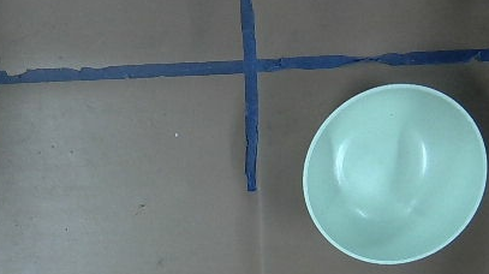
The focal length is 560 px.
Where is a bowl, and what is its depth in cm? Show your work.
Position in the image: (394, 172)
Opposite edges: (303, 174), (485, 174)
Apparent size = 485 - 303 = 182 px
Actual size ≈ 13.4 cm
Depth = focal length * actual size / apparent size = 560 * 13.4 / 182 = 41.2 cm
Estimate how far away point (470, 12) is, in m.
0.429
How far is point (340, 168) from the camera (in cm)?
45.6
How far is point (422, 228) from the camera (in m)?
0.445
